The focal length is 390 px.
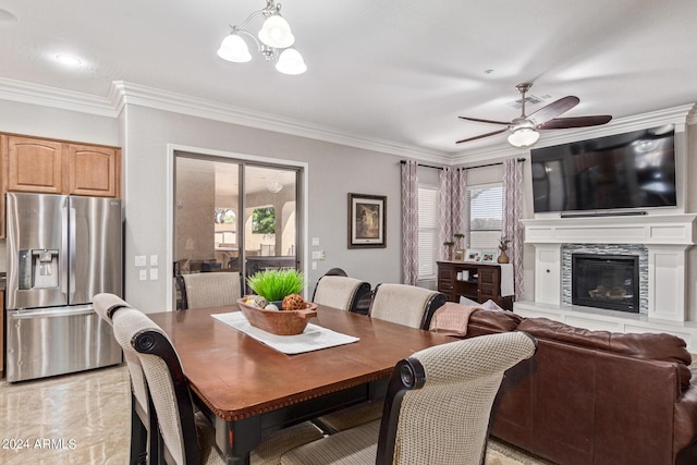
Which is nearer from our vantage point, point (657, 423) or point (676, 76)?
point (657, 423)

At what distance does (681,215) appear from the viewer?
171 inches

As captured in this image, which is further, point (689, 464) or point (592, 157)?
point (592, 157)

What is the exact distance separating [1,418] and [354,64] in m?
3.78

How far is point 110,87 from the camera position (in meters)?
3.83

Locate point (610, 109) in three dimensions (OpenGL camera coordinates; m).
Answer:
(3.05, 1.43, -4.52)

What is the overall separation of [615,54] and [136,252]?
15.3 ft

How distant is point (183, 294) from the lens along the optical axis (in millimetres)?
2879

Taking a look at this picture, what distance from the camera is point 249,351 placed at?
1635 mm

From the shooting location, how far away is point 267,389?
1.22 metres

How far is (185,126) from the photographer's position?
4.19 m

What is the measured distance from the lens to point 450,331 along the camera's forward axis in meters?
2.30

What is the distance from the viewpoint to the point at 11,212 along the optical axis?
3367mm

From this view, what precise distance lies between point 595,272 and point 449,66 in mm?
3667

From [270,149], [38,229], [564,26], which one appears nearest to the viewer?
[564,26]

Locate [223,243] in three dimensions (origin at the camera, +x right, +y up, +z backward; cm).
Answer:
(-145, -13, -450)

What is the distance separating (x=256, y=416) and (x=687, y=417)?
177cm

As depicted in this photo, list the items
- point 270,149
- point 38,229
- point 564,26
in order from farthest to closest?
point 270,149
point 38,229
point 564,26

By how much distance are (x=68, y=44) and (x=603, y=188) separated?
5.90m

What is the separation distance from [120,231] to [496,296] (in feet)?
16.1

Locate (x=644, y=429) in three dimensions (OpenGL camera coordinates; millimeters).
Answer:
(1310, -873, -1717)

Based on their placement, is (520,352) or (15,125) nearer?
(520,352)

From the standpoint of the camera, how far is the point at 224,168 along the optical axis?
4.52 metres
